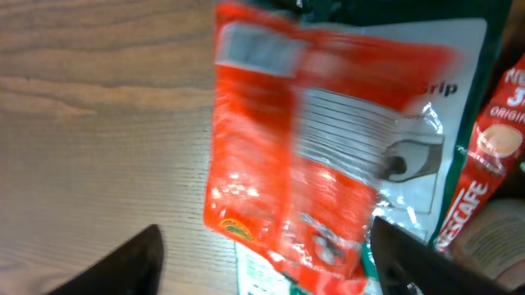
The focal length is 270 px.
Approach-axis distance from fingertips to the packet at column 496, row 146, please. In centimeters, please. Digits only. Answer: 5.5
need to line up on the packet at column 496, row 146, how much each way
In centimeters, please. Answer: 12.4 right and 1.4 up
